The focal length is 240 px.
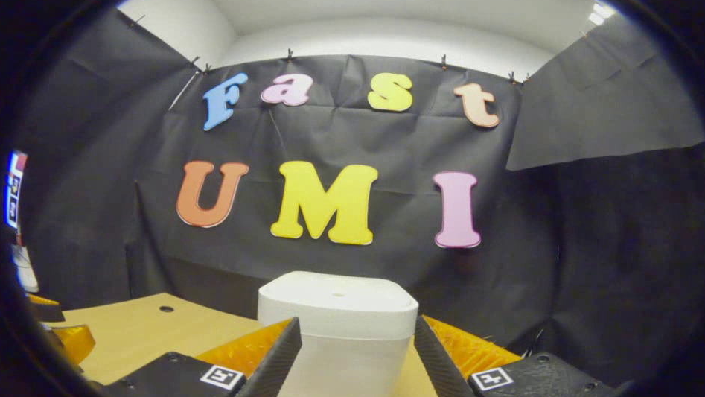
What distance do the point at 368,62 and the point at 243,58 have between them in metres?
0.822

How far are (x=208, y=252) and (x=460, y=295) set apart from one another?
36.34 inches

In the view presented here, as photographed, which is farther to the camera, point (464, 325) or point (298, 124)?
point (298, 124)

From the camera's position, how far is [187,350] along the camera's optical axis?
36.7cm

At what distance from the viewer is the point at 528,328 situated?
58.3cm

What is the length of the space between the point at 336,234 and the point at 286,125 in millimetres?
541

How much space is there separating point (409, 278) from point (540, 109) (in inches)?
34.95

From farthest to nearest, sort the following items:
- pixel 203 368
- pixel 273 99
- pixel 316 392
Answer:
1. pixel 273 99
2. pixel 316 392
3. pixel 203 368

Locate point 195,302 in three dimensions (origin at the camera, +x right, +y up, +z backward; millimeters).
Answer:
(-631, -444, -699)

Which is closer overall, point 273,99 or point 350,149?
point 350,149

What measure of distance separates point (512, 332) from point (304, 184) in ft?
3.328

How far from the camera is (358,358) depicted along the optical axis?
0.224m

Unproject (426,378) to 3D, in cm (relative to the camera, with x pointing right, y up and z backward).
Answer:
(17.3, -48.0, -38.4)

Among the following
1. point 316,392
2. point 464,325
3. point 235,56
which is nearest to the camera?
point 316,392

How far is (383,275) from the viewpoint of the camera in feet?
2.396

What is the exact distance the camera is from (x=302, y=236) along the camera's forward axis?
0.787 metres

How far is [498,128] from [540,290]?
0.769m

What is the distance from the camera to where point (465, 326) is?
647mm

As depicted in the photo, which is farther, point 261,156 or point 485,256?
point 261,156

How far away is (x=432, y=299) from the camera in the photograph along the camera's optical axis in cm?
69.2

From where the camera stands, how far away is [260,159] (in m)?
0.875

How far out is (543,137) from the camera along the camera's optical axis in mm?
589

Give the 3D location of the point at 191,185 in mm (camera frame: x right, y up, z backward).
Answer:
(-673, 79, -827)
